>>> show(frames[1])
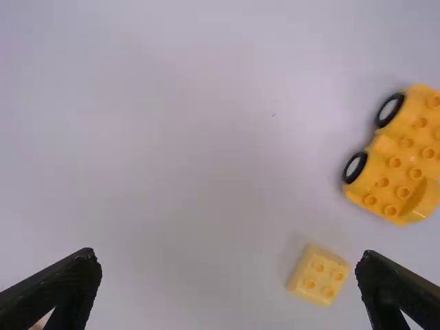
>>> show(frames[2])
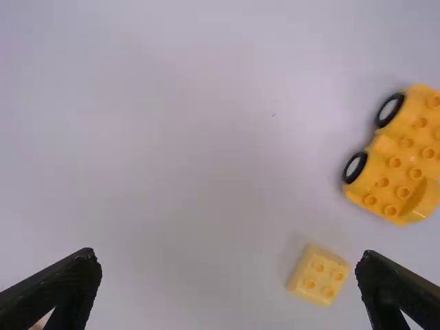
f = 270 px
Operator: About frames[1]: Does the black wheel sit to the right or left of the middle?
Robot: Right.
